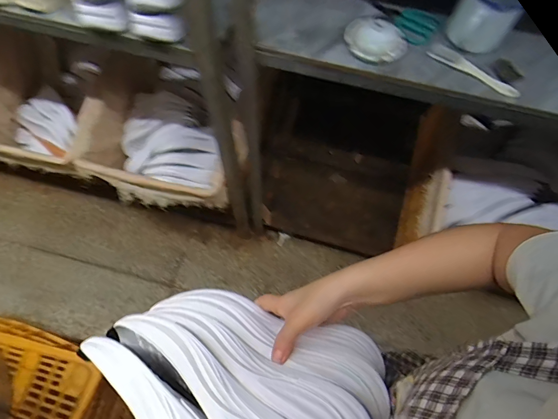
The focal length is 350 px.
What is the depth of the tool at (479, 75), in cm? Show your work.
Edges: (429, 50), (518, 96)
Real size across the view: about 17.4 cm
Size in pixels = sqrt((518 - 429)^2 + (96 - 50)^2) = 100 px
Depth = focal length * real size / size in pixels = 350 * 17.4 / 100 = 60.9 cm
